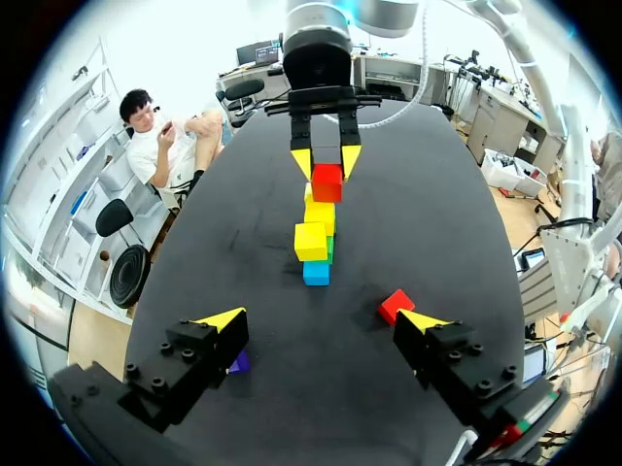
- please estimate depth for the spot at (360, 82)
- 1916 millimetres
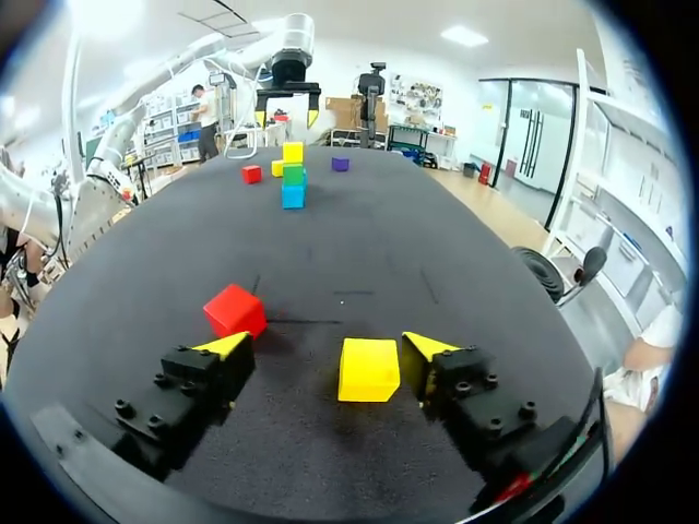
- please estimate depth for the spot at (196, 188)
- 416 millimetres
